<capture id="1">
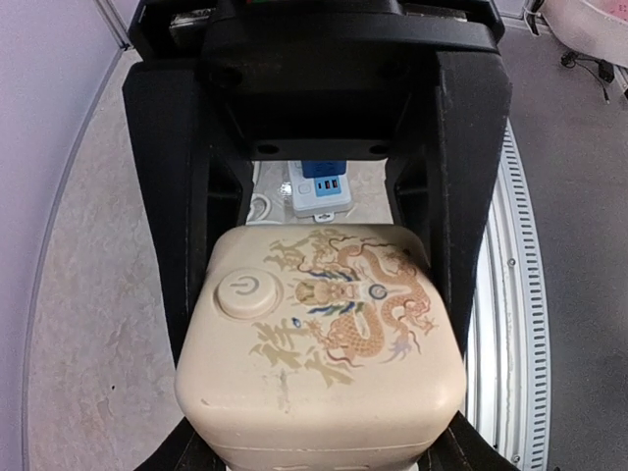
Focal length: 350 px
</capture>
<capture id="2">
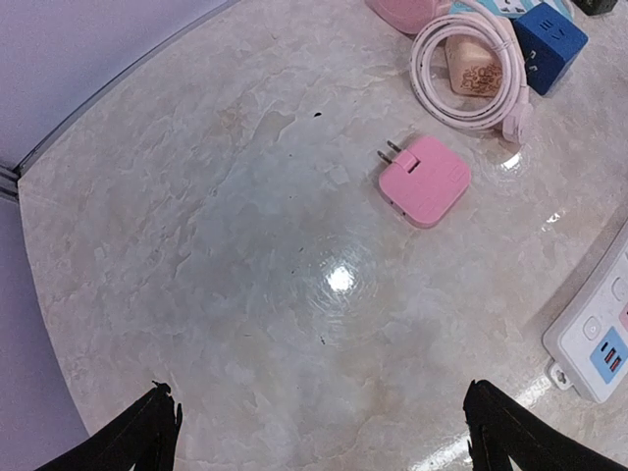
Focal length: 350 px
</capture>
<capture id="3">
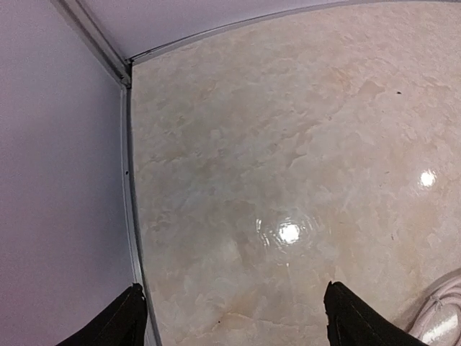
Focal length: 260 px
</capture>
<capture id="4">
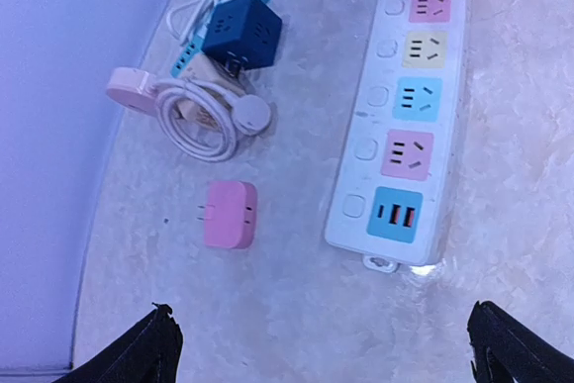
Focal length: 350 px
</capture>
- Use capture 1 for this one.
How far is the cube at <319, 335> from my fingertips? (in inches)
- Estimated at 1.8 inches.
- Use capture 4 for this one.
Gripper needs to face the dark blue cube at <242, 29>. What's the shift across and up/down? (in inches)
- You'd go 2.9 inches left and 2.2 inches up.
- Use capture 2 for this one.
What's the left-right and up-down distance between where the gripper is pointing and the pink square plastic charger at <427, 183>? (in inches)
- Adjust 3.4 inches right and 0.5 inches up.
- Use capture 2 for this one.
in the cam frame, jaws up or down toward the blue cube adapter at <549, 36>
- Nudge it up.
